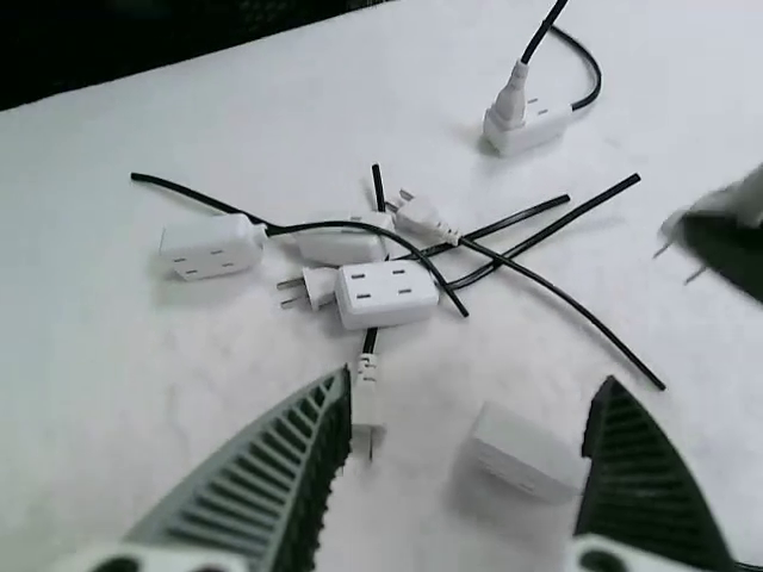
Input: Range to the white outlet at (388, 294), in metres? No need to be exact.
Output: 0.26
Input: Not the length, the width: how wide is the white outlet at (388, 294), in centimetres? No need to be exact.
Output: 3
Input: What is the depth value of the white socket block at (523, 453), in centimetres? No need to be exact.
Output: 22
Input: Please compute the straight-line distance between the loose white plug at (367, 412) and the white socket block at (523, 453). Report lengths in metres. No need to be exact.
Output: 0.07
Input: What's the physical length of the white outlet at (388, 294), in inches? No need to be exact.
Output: 2
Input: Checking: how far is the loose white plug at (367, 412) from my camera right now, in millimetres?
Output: 252
